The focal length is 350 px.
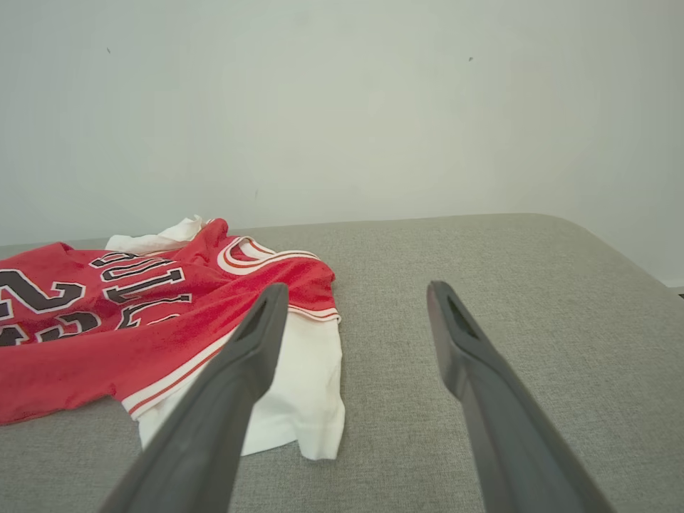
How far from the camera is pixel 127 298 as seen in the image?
12.32 inches

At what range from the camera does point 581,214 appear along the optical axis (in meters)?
0.678

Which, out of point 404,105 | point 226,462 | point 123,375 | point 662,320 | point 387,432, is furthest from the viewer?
point 404,105

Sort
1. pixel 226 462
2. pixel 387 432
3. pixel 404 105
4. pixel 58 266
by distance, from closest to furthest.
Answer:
pixel 226 462 < pixel 387 432 < pixel 58 266 < pixel 404 105

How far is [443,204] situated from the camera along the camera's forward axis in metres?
0.680

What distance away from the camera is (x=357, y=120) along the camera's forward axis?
2.036 feet

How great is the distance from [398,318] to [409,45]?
0.479 m

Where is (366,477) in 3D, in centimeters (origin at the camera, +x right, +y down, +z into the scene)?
(1.4, 12.7, 19.0)

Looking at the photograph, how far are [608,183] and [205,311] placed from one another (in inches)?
29.60

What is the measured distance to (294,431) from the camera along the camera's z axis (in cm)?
19.7

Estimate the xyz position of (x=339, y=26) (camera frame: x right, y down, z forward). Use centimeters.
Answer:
(-0.3, -35.5, 56.2)

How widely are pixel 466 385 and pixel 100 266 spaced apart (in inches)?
14.18

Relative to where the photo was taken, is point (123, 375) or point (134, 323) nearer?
point (123, 375)

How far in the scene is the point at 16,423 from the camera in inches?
9.33

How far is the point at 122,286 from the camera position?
30.7 centimetres

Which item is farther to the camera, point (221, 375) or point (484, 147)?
point (484, 147)

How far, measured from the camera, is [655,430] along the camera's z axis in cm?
19.0

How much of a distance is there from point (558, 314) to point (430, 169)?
0.421 metres

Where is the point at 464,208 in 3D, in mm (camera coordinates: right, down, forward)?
(242, -95, 682)

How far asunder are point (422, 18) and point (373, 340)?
52.6 cm

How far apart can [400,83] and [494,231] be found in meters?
0.309

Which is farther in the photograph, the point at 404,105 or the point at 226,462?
the point at 404,105

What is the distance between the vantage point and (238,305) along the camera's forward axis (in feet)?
0.963
